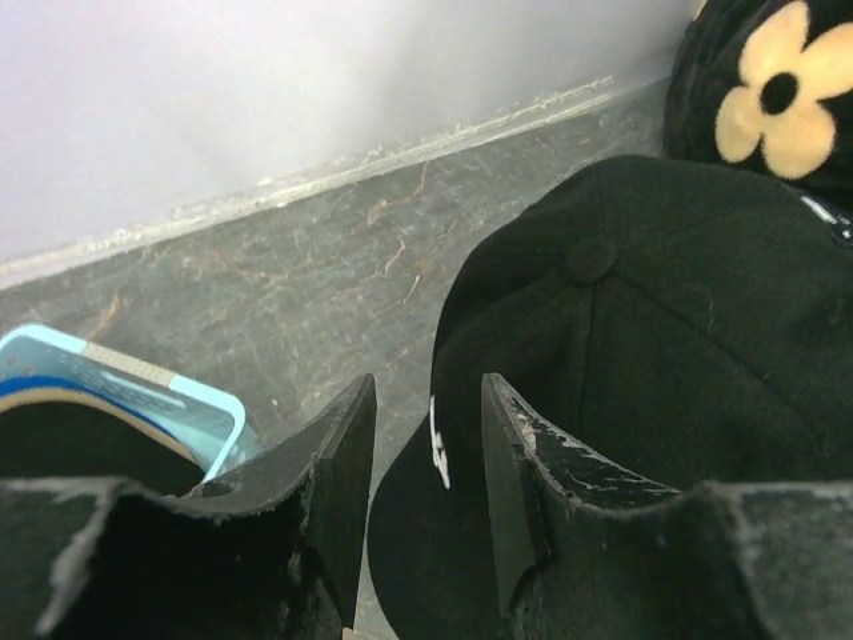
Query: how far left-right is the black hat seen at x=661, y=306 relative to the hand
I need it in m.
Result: 0.070 metres to the right
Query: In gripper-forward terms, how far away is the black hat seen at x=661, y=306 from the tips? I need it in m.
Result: 0.020 metres
